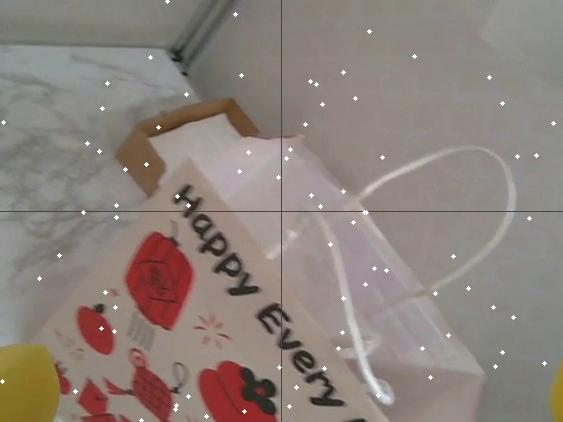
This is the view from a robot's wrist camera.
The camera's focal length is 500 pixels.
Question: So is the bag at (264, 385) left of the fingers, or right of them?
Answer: Left.

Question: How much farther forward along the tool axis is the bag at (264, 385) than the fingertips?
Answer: 122 millimeters.

